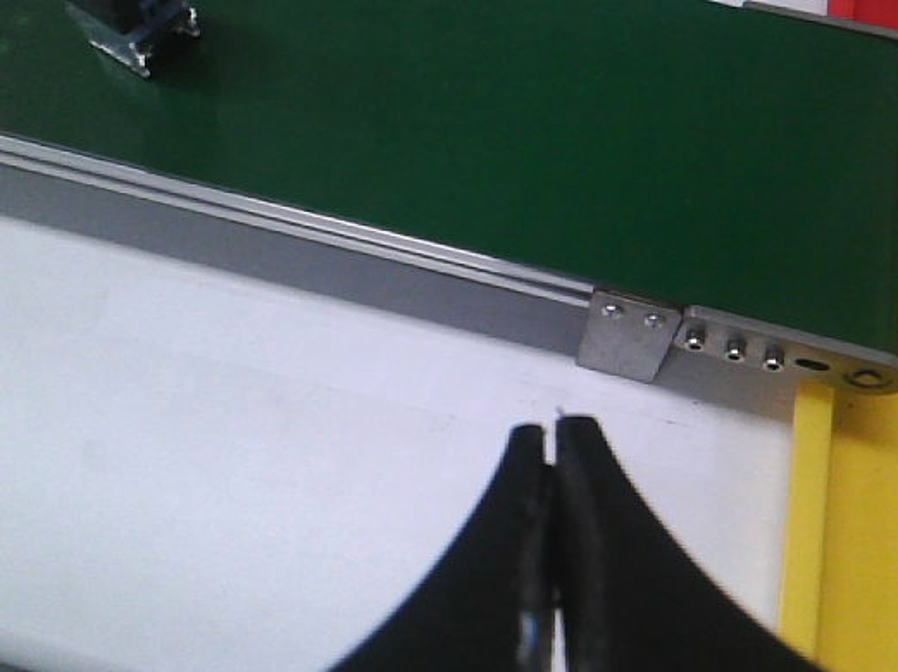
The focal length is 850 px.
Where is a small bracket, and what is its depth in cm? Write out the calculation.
Pixel: (629, 331)
Endpoints: (587, 327), (669, 346)
Size in the image = sqrt((669 - 587)^2 + (346 - 327)^2) = 84 px
True size ≈ 3.2 cm
Depth = focal length * true size / size in the image = 850 * 3.2 / 84 = 32.4 cm
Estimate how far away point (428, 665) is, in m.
0.063
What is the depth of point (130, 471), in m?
0.330
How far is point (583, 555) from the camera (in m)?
0.081
